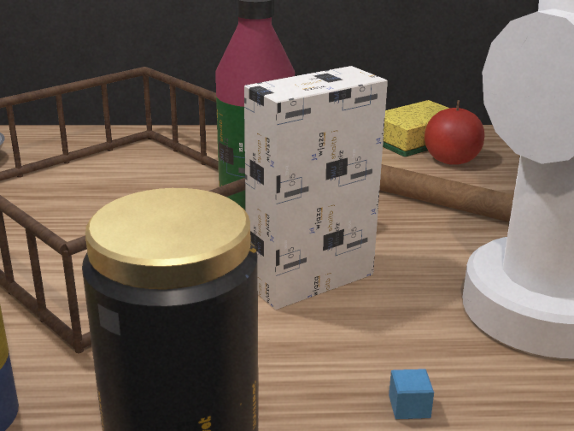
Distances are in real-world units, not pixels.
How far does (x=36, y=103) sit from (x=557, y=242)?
753 millimetres

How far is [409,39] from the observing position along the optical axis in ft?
3.301

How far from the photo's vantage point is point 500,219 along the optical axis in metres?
0.679

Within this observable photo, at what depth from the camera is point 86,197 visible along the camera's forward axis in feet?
2.361

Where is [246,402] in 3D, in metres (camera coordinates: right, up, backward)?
(-0.020, -0.093, -0.383)

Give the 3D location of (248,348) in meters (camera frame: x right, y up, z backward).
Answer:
(-0.018, -0.064, -0.371)

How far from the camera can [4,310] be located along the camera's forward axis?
0.552 m

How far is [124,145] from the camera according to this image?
0.834 m

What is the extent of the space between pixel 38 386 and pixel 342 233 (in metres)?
0.231

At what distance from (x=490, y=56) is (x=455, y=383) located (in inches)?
8.10

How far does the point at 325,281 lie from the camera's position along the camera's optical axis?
1.883 feet

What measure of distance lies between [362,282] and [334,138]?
0.127 metres

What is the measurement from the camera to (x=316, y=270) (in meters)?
0.564

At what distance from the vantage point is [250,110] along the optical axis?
516 millimetres

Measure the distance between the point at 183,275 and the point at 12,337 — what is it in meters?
0.247

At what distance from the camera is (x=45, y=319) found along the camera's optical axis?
0.529m

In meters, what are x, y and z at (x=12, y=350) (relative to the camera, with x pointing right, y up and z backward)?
(-0.181, -0.089, -0.511)
